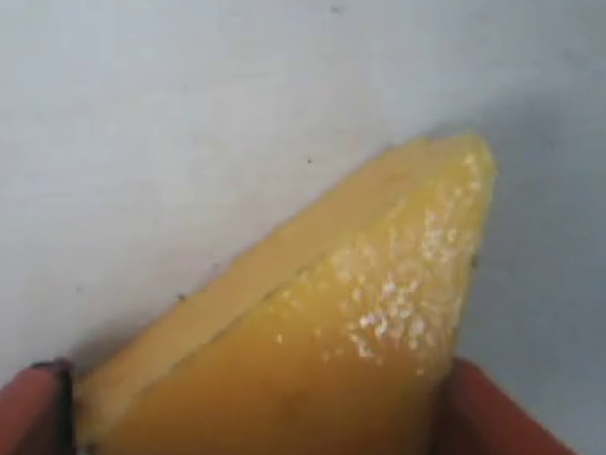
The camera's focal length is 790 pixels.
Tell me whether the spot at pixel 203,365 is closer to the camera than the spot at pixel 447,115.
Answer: yep
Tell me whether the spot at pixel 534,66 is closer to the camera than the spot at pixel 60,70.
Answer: nope
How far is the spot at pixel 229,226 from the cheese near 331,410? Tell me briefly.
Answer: Looks like 1.4 inches.
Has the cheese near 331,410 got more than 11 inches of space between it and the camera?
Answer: nope
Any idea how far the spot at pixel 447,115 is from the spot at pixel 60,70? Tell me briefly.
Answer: Best guess: 2.6 inches.
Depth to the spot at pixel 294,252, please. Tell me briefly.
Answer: It's 4.5 inches away.
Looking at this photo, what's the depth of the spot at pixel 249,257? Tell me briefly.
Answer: The depth is 5.0 inches.
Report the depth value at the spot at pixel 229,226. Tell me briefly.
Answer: About 5.0 inches from the camera.
